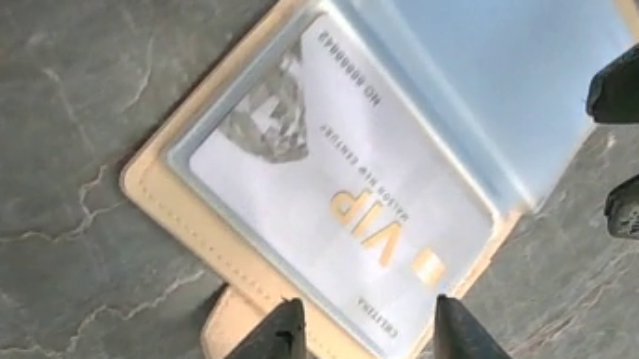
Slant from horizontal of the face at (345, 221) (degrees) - 5°
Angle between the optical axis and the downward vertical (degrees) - 27°
